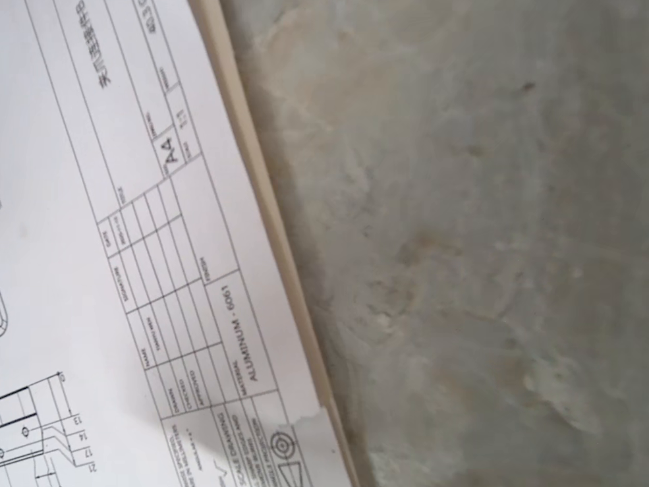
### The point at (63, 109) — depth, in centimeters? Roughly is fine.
12 centimeters

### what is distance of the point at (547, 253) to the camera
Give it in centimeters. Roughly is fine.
10 centimeters

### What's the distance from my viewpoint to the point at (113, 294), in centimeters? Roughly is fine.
12 centimeters

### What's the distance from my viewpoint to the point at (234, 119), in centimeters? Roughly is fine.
11 centimeters

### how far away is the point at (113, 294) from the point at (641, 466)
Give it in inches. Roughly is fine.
5 inches

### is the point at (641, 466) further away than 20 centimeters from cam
nope

